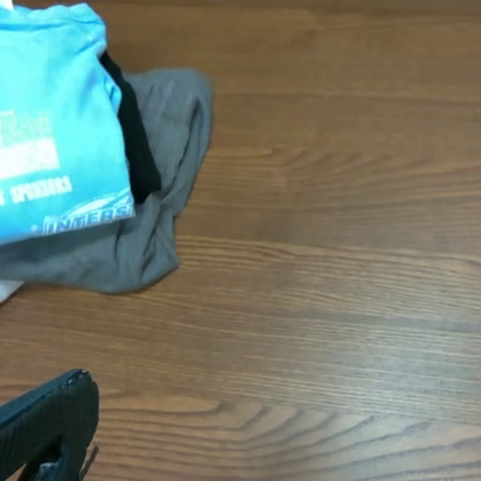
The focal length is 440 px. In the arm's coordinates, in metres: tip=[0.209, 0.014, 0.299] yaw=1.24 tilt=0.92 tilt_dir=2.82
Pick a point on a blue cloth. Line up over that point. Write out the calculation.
Blue cloth: at (8, 92)
Going straight down, the gripper lands at: (308, 442)
Offset right in the picture ≈ -0.251 m
Offset up in the picture ≈ 0.257 m
Picture right, in the arm's axes = (cos(yaw), sin(yaw)) = (cos(1.24), sin(1.24)) = (0.325, 0.946)
Picture up, in the arm's axes = (-sin(yaw), cos(yaw)) = (-0.946, 0.325)
Move = offset right × picture right + offset up × picture up = -0.251 × (0.325, 0.946) + 0.257 × (-0.946, 0.325) = (-0.325, -0.154) m
Target = tip + move = (0.209, 0.014) + (-0.325, -0.154) = (-0.116, -0.140) m
Distance to move = √((-0.325)² + (-0.154)²) = 0.360 m
Already lined up (within 0.02 m)? 0.360 ≥ 0.02, so no
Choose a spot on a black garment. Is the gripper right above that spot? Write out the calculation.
Black garment: at (146, 181)
Going straight down, the gripper lands at: (308, 442)
Offset right in the picture ≈ -0.159 m
Offset up in the picture ≈ 0.228 m
Picture right, in the arm's axes = (cos(yaw), sin(yaw)) = (cos(1.24), sin(1.24)) = (0.325, 0.946)
Picture up, in the arm's axes = (-sin(yaw), cos(yaw)) = (-0.946, 0.325)
Move = offset right × picture right + offset up × picture up = -0.159 × (0.325, 0.946) + 0.228 × (-0.946, 0.325) = (-0.267, -0.076) m
Target = tip + move = (0.209, 0.014) + (-0.267, -0.076) = (-0.058, -0.062) m
Distance to move = √((-0.267)² + (-0.076)²) = 0.278 m
Lined up (within 0.02 m)? 0.278 ≥ 0.02, so no
